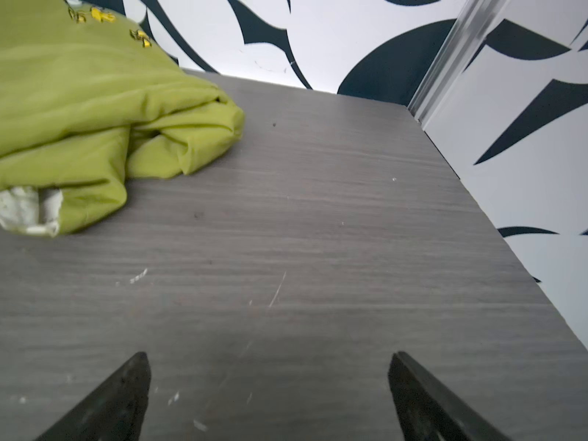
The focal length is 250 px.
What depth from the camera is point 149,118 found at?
0.187 m

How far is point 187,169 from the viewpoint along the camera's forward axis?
0.662 feet

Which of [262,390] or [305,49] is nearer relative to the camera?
[262,390]

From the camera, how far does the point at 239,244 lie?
0.609 feet

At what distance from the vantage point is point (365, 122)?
36.8 centimetres

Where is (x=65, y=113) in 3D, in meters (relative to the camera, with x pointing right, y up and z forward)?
(-0.159, 0.070, 0.160)

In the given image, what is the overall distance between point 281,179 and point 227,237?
86mm

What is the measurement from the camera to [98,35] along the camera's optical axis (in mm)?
269

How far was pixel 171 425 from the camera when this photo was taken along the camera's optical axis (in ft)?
0.375

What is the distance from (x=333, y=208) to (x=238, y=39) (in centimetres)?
29.9

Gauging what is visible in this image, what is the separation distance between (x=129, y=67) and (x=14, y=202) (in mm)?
154

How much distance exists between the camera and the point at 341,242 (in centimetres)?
21.1

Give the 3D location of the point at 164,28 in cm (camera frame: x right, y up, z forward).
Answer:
(-18.6, 25.8, 34.2)

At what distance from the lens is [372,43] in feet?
1.286

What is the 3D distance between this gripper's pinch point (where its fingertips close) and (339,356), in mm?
74

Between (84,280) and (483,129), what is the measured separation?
48.8 cm

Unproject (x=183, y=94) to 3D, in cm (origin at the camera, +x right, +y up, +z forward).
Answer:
(-9.1, 9.6, 19.5)

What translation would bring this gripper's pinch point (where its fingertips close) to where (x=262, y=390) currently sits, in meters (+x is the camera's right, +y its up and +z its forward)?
(-0.009, -0.036, 0.039)

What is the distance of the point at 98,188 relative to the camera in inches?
6.29

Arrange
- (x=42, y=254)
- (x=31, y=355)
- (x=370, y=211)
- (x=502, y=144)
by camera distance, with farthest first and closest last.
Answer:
1. (x=502, y=144)
2. (x=370, y=211)
3. (x=42, y=254)
4. (x=31, y=355)

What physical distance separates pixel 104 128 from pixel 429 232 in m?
0.290

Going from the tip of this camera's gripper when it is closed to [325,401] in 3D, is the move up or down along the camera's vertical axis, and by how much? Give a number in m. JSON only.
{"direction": "down", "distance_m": 0.042}

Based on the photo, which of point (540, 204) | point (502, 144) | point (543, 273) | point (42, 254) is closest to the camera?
point (42, 254)

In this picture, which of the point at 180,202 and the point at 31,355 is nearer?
the point at 31,355

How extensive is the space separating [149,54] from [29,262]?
25.3 cm

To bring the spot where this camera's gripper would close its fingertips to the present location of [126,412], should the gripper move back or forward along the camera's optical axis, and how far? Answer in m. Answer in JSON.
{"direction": "back", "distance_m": 0.020}

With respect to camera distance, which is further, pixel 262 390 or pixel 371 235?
pixel 371 235
